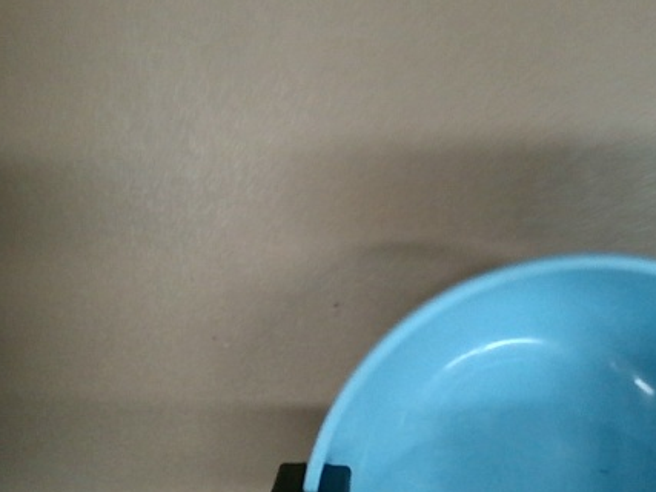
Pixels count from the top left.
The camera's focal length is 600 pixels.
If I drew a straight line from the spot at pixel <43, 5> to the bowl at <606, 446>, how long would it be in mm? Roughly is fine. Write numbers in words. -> two hundred eleven millimetres
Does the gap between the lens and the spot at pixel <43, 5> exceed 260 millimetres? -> no
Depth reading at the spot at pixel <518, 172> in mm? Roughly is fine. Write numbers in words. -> one hundred seventy-four millimetres
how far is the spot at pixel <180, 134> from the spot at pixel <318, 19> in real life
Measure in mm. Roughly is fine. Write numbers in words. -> fifty-two millimetres
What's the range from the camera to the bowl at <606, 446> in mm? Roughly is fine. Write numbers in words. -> one hundred seventy-three millimetres
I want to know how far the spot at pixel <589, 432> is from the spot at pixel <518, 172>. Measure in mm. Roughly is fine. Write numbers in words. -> eighty-one millimetres
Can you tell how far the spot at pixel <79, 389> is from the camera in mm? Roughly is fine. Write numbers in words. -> one hundred ninety-four millimetres
